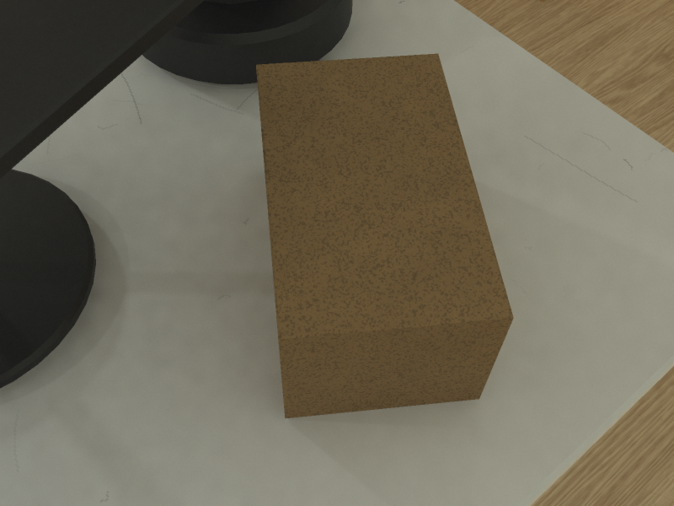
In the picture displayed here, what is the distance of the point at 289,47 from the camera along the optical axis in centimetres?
41.1

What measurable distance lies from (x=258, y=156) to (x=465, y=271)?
16.1 centimetres

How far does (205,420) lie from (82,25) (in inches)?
6.30

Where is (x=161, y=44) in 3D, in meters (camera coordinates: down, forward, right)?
(-0.113, 0.411, -0.095)

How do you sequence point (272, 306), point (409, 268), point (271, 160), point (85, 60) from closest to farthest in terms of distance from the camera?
point (85, 60), point (409, 268), point (271, 160), point (272, 306)

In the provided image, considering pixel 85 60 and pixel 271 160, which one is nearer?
pixel 85 60

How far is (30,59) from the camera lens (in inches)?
9.16

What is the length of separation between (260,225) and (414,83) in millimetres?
101

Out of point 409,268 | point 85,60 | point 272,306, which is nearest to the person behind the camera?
point 85,60

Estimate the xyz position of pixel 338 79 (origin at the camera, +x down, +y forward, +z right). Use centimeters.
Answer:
(-7.5, 33.0, 0.1)

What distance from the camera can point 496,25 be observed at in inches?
76.09

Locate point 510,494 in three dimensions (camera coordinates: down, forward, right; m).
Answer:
(0.095, 0.298, 0.068)

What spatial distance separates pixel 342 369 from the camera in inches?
11.12

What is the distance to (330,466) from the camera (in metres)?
0.303

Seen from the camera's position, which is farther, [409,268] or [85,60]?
[409,268]

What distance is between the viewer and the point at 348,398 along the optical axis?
30.4cm

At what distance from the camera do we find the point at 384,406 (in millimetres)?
315

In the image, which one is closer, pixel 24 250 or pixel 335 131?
pixel 335 131

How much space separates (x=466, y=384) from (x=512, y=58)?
0.729 ft

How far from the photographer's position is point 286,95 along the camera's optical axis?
324mm

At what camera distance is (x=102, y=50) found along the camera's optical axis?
0.773 ft

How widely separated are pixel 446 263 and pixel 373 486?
0.309 ft

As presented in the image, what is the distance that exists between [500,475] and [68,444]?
17.3 centimetres
